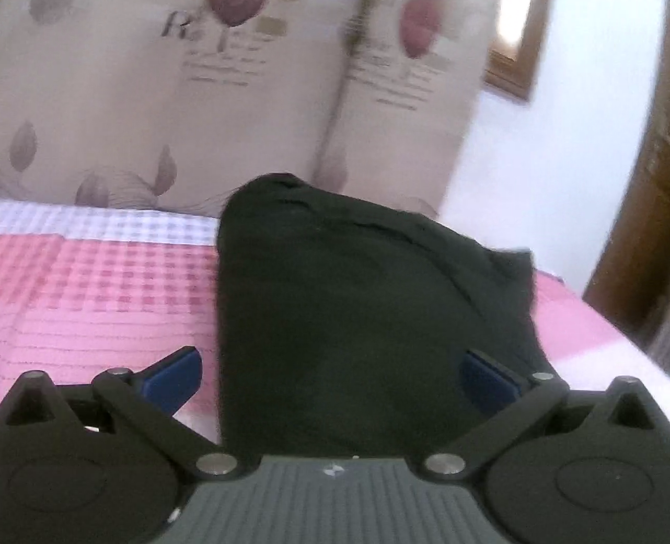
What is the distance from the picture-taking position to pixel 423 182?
0.648 meters

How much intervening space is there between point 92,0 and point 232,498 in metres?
0.615

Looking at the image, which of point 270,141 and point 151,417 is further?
point 270,141

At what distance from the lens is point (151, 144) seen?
1.650ft

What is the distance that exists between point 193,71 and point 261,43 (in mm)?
96

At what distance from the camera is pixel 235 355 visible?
0.839ft

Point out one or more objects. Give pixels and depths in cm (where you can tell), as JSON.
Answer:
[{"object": "bed cover", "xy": [50, 307], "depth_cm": 28.8}, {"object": "black padded jacket", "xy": [364, 307]}]

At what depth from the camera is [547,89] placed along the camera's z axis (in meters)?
0.639

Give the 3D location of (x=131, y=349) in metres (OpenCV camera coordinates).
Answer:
(-0.172, 0.067, 0.294)

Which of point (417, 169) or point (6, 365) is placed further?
point (417, 169)

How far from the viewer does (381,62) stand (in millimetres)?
494

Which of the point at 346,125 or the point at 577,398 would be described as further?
the point at 346,125

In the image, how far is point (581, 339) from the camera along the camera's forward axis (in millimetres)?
519

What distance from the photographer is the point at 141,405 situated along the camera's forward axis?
7.7 cm

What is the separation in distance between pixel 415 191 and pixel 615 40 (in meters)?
0.663

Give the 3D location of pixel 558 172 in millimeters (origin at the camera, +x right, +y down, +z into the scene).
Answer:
(496, -217, 744)

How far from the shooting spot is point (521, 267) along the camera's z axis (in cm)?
33.7

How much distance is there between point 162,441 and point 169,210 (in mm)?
540
